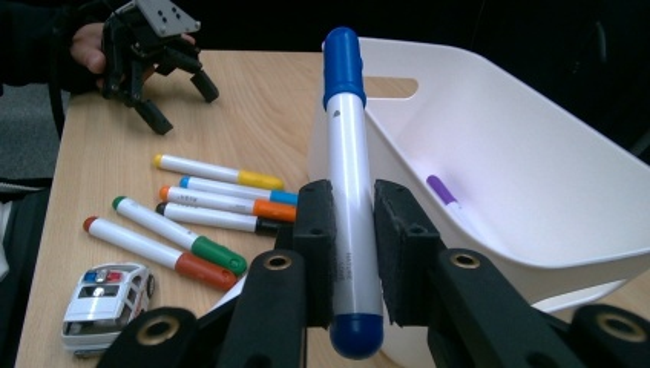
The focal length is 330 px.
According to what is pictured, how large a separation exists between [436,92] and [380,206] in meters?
0.322

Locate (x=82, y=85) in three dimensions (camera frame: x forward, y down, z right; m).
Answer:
(0.406, -0.121, -0.297)

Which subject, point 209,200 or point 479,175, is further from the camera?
point 479,175

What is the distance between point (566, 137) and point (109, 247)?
0.383 metres

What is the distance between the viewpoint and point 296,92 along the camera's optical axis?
1.727 feet

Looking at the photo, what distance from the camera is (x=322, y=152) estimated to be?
31.1 centimetres

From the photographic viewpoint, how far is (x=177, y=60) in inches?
16.27

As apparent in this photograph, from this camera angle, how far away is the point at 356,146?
12.1 centimetres

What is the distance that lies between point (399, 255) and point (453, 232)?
0.087 m

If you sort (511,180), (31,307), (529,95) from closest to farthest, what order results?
(31,307)
(529,95)
(511,180)

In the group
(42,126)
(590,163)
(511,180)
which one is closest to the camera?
(590,163)

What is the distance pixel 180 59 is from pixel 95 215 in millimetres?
224

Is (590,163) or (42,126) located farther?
(42,126)

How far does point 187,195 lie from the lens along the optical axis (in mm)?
307

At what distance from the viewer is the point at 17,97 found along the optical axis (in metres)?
1.356

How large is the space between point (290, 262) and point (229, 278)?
205mm

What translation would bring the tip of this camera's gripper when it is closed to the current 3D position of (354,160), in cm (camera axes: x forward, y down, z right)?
(0.3, -1.5, 0.2)

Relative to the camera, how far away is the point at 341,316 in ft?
0.271

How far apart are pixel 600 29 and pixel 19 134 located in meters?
2.211

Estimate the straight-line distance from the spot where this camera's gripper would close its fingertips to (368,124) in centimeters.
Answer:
10.5

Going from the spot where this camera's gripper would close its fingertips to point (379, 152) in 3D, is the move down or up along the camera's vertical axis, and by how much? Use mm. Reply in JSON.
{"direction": "up", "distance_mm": 25}

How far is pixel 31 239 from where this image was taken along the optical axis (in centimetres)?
32.4

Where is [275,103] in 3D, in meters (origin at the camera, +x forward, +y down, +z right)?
(0.489, -0.118, -0.072)

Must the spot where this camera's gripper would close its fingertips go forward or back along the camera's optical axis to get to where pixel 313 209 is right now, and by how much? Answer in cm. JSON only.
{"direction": "back", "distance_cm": 2.8}

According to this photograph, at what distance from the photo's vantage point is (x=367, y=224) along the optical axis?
0.096 m

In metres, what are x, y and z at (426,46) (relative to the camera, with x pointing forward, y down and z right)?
(0.337, -0.140, 0.104)

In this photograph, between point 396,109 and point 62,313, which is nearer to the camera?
point 62,313
